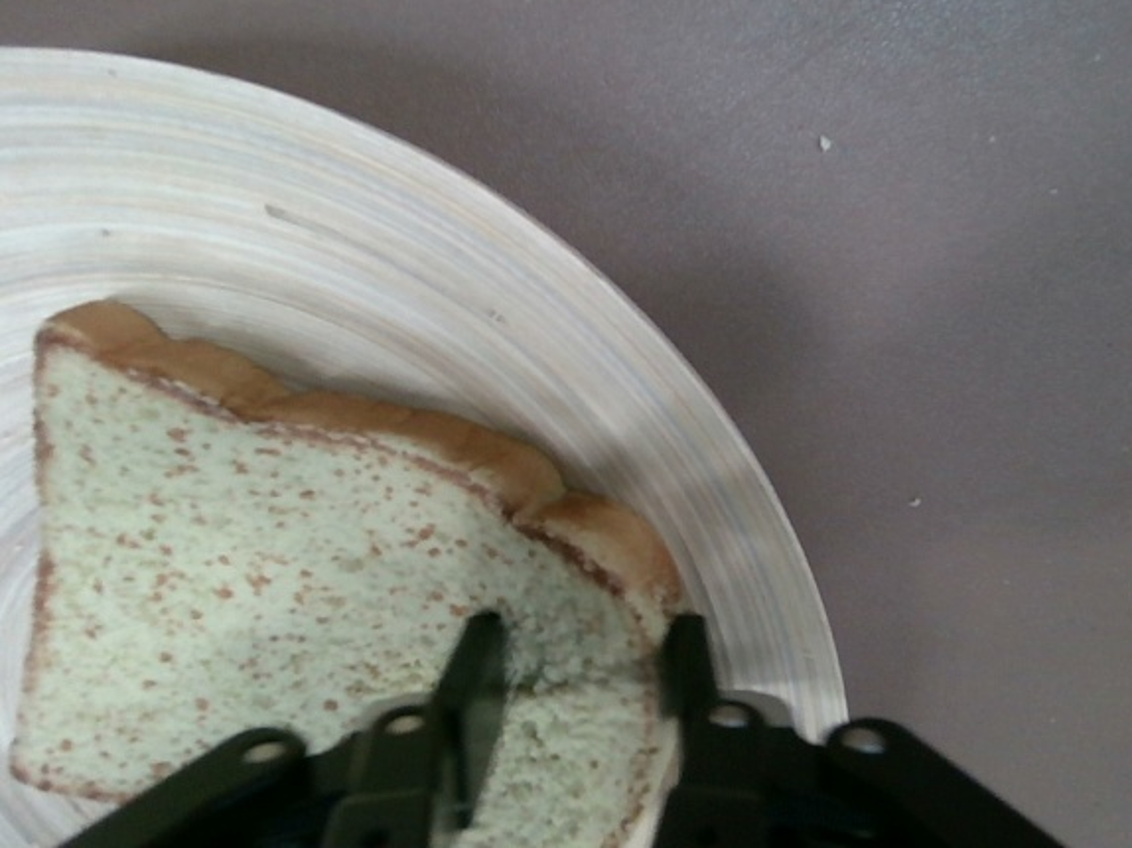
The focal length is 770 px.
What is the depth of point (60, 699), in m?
0.155
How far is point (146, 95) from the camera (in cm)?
12.6
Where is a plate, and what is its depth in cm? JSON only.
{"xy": [651, 413], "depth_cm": 13.7}
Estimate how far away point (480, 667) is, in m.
0.137
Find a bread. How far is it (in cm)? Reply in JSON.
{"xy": [257, 570], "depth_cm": 14.6}
